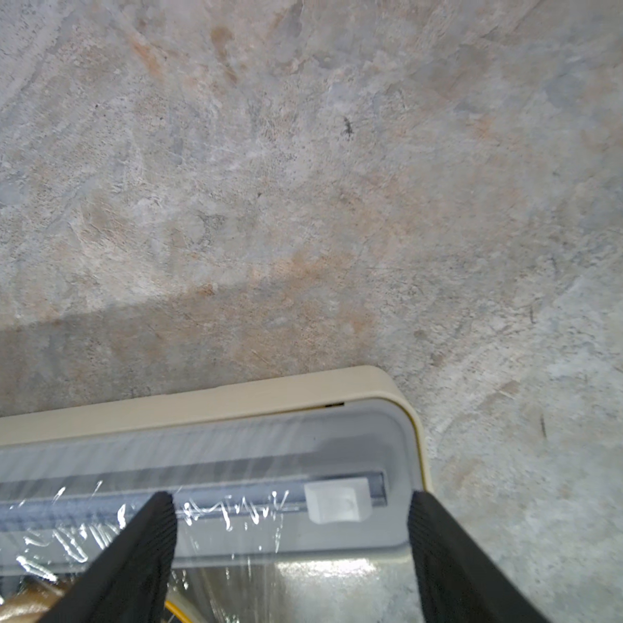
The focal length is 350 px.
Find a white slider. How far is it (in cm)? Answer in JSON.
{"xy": [334, 501], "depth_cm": 11.4}
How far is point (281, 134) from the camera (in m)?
0.18
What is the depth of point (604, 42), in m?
0.16
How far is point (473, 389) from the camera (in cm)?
16.7
